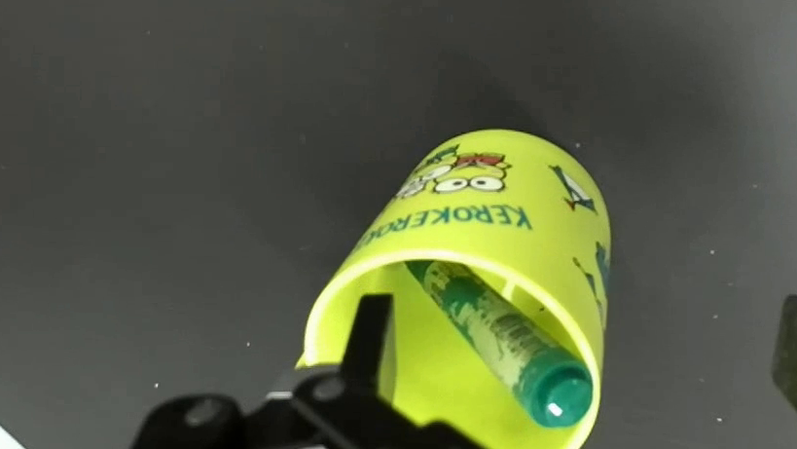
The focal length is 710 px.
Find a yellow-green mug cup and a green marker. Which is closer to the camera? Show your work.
Yellow-green mug cup: at (494, 209), depth ≈ 20.9 cm
Green marker: at (542, 372), depth ≈ 18.3 cm
Depths: 18.3 < 20.9
Answer: green marker
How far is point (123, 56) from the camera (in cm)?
28.9
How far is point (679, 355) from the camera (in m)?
0.29
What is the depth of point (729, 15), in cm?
22.9
